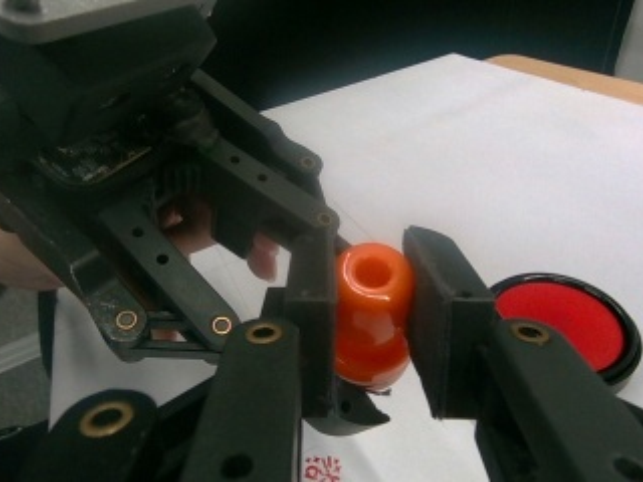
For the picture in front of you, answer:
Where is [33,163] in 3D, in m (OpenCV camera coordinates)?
(-0.072, -0.019, 0.110)

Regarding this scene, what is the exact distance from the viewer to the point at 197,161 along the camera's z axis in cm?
13.4

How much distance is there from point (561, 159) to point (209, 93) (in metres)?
0.29

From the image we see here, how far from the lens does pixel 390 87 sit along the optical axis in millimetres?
502

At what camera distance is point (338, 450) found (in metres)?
0.18

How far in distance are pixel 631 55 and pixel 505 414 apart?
1.75 m

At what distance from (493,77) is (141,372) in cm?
46.0

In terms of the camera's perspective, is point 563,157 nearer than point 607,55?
Yes

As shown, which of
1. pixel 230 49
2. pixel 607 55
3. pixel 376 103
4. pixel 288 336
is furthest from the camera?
pixel 607 55

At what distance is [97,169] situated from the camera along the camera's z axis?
0.11 m

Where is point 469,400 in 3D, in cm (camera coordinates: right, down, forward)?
(2.5, 2.7, 7.3)

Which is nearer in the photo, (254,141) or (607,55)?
(254,141)

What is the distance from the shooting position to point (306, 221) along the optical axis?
132 millimetres

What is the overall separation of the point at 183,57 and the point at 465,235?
0.715 feet

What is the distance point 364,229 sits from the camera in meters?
0.30

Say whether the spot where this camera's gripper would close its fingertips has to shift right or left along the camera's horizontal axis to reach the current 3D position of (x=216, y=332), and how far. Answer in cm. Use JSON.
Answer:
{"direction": "left", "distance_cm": 3.7}

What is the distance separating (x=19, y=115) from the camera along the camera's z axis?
0.11m

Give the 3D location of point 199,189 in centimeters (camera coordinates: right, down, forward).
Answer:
(-4.0, -1.7, 14.4)

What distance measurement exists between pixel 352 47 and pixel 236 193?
577mm

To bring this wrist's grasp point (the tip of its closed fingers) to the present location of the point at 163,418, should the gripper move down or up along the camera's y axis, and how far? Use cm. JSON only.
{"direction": "down", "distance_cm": 1.8}

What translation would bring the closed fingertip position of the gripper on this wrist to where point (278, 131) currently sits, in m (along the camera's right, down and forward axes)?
(-0.026, -0.043, 0.034)

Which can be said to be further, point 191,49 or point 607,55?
point 607,55

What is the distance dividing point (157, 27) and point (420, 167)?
0.923ft

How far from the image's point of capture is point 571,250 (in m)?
0.25

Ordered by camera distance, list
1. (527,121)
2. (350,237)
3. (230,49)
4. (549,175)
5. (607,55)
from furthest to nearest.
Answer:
(607,55), (230,49), (527,121), (549,175), (350,237)

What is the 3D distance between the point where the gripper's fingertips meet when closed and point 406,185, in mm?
234

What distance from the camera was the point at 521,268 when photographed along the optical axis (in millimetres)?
248
